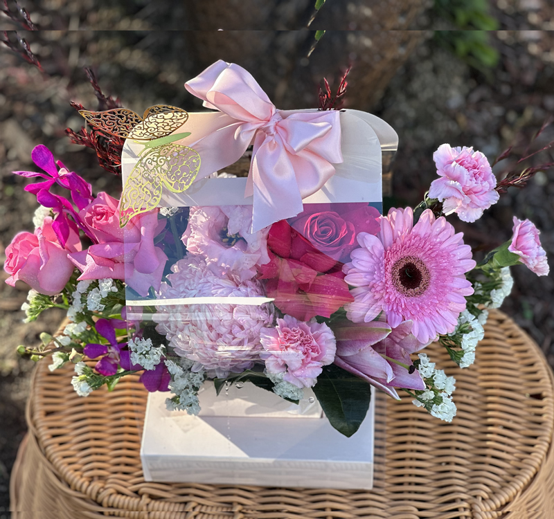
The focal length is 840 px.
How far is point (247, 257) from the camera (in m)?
0.62
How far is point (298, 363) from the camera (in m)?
0.62
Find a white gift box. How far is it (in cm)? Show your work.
Position in the image: (257, 412)
Opposite edges: (238, 484), (343, 110)
Span in pixels = √((343 − 238)² + (484 − 110)²) = 388 px
True span ≈ 33.9 cm
Distance = focal length × true span ÷ span in pixels = 840 × 33.9 ÷ 388 = 73.4 cm
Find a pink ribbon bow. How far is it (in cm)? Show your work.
Position in the image: (273, 139)
Opposite edges: (190, 79), (319, 189)
Span in pixels = √((319 − 190)² + (189 − 79)²) = 170 px
True span ≈ 12.5 cm
Distance = focal length × true span ÷ span in pixels = 840 × 12.5 ÷ 170 = 61.8 cm
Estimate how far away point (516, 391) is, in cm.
80.6
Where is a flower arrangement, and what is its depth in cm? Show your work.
Position in the image: (266, 274)
Opposite edges: (4, 266), (544, 274)
Span in pixels = √((544 − 4)² + (274 − 266)²) = 540 px
True span ≈ 40.6 cm
Distance = focal length × true span ÷ span in pixels = 840 × 40.6 ÷ 540 = 63.2 cm
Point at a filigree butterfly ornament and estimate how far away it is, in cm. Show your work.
Position in the image: (152, 156)
Opposite edges: (131, 110), (159, 201)
Span in pixels = √((159 − 131)² + (201 − 110)²) = 95 px
True span ≈ 7.1 cm
Distance = focal length × true span ÷ span in pixels = 840 × 7.1 ÷ 95 = 62.8 cm
